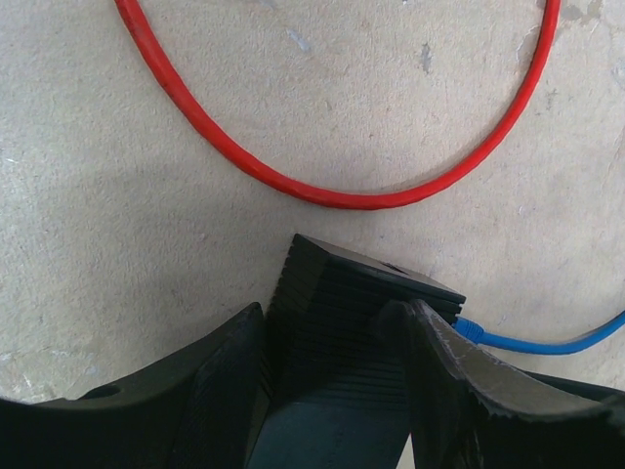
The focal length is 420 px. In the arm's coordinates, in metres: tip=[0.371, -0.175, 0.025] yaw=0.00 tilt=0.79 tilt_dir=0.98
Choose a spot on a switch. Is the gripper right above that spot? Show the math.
Switch: pixel (352, 293)
Spot straight below the gripper: (339, 306)
Offset right in the image ≈ 0.000 m
Offset up in the image ≈ 0.008 m
Image right, in the arm's axes = (cos(yaw), sin(yaw)) = (cos(0.00), sin(0.00)) = (1.000, 0.000)
Image up, in the arm's axes = (-sin(yaw), cos(yaw)) = (0.000, 1.000)
Move = offset right × image right + offset up × image up = 0.000 × (1.000, 0.000) + 0.008 × (0.000, 1.000) = (0.000, 0.008) m
New position = tip + move = (0.371, -0.175) + (0.000, 0.008) = (0.371, -0.167) m
Distance to move = √(0.000² + 0.008²) = 0.008 m
Lined up (within 0.02 m)? 0.008 < 0.02, so yes
